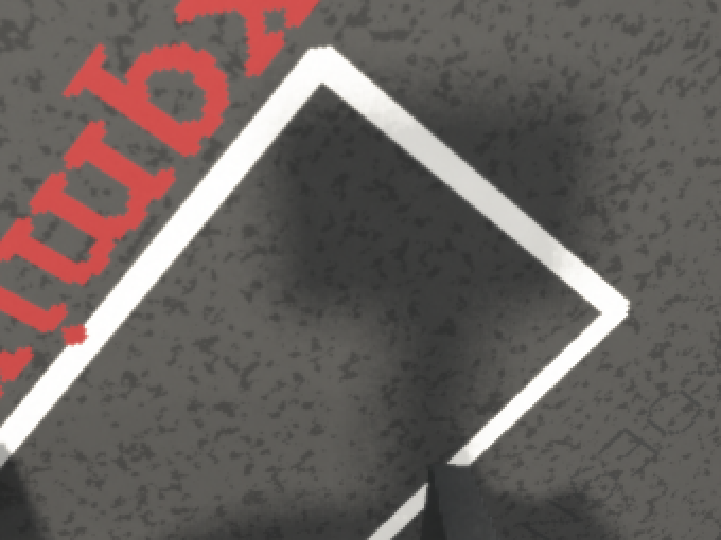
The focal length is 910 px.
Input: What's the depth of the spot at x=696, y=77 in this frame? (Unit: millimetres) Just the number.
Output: 134
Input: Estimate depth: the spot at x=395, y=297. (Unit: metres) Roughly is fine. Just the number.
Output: 0.14
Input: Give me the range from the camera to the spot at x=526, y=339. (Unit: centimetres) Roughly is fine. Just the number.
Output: 15
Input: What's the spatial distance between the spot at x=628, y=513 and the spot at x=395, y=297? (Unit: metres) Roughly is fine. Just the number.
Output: 0.08
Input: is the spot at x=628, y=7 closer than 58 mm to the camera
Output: No.
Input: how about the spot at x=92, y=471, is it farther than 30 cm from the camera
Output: No.
